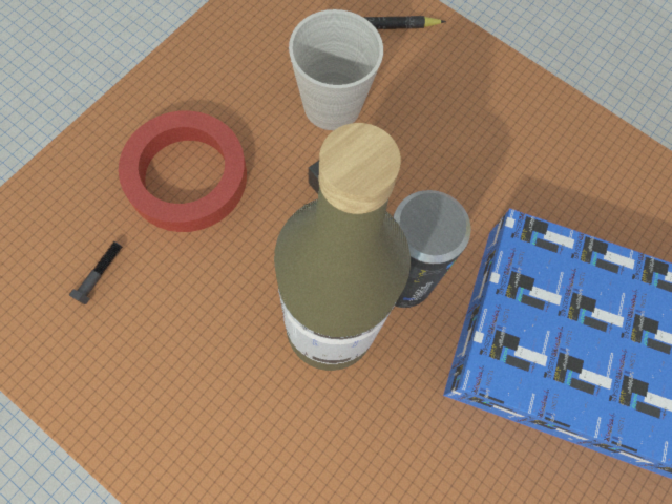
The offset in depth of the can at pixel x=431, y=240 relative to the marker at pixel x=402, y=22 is -20.9 centimeters.
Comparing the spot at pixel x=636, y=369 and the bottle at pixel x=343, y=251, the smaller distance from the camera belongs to the bottle at pixel x=343, y=251.
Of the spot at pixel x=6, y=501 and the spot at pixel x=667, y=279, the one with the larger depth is the spot at pixel x=6, y=501.
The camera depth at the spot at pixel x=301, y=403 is 47.6 centimeters.
